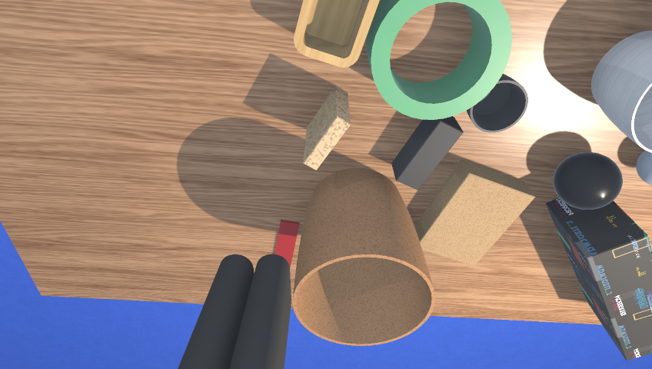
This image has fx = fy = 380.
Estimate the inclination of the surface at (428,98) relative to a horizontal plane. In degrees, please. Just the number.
90
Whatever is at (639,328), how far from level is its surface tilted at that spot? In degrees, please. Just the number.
0
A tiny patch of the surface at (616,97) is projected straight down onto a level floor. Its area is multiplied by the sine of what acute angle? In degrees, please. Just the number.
4
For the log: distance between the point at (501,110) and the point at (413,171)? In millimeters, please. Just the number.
98
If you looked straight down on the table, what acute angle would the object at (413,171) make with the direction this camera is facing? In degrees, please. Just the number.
26
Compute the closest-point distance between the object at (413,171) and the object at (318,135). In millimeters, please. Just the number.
78
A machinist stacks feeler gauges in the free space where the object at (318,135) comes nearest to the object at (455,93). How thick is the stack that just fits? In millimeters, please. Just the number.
30
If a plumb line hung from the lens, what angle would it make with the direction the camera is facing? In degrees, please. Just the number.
35
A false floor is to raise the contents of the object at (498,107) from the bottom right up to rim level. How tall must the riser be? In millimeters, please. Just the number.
28
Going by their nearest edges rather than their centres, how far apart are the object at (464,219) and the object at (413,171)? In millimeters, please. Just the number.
35
